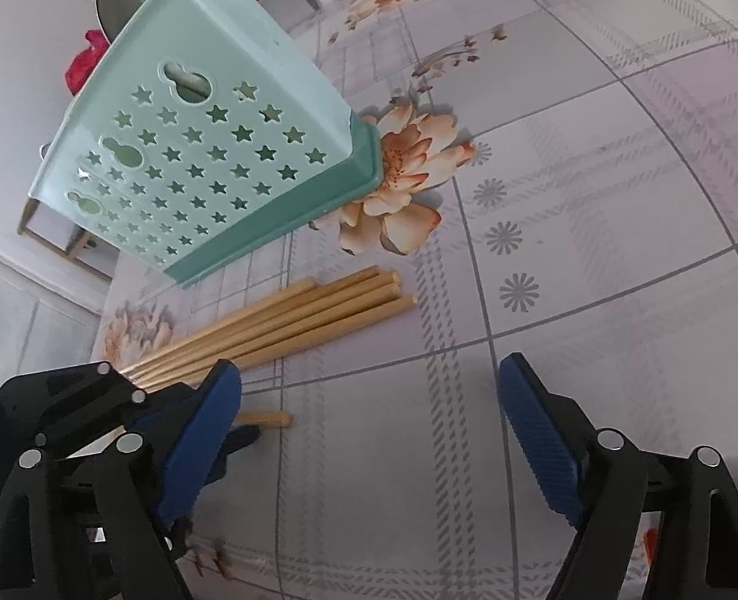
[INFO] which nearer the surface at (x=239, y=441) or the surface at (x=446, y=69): surface at (x=239, y=441)
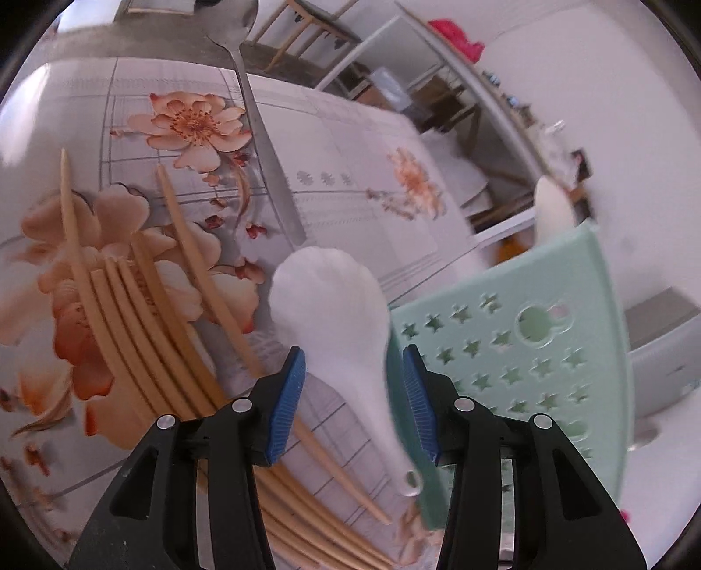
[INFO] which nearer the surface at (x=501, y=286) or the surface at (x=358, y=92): surface at (x=501, y=286)
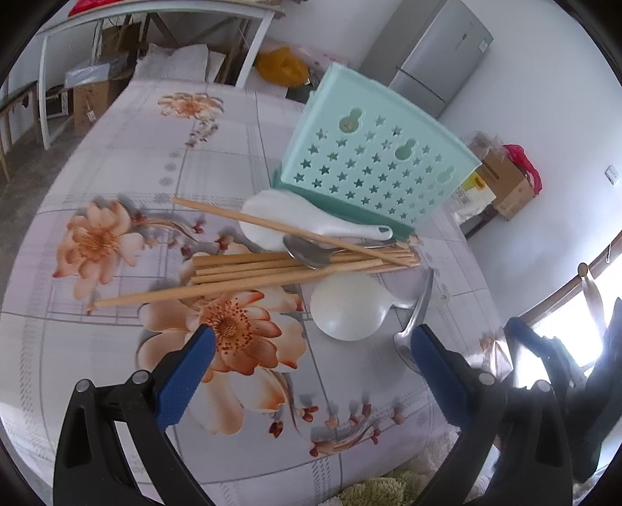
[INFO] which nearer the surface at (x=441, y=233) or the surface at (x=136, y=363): surface at (x=136, y=363)
